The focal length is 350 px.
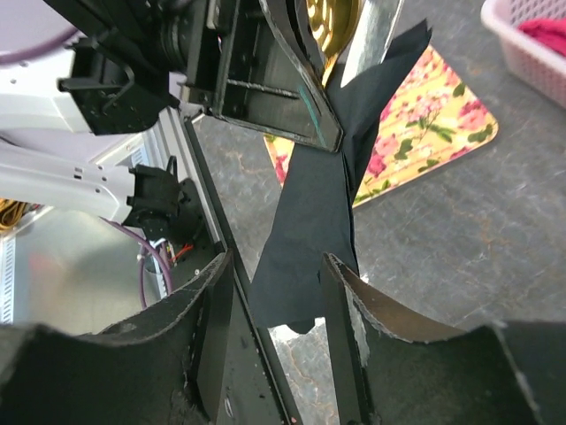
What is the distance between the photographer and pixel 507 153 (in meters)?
0.437

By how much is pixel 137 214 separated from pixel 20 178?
0.132 metres

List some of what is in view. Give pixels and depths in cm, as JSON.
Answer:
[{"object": "napkin", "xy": [309, 212], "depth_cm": 19.3}]

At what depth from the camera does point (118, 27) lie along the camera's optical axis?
24.1 cm

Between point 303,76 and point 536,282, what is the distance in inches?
14.17

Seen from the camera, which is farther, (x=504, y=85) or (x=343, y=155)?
(x=504, y=85)

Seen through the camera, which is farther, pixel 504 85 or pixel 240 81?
pixel 504 85

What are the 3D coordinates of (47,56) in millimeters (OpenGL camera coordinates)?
(-196, 131, -286)

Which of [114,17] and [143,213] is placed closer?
[114,17]

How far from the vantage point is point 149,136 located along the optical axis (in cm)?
72.9

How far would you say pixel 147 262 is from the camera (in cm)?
59.9

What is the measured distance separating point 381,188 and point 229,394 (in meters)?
0.345

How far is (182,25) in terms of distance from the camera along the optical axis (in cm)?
23.4

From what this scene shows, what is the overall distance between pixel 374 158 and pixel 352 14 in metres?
0.355

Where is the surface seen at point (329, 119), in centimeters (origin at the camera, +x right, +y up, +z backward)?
(2.5, 4.8, -17.7)

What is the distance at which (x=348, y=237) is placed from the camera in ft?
0.587

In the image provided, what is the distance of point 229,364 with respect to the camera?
0.470 m

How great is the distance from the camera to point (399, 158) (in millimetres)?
488
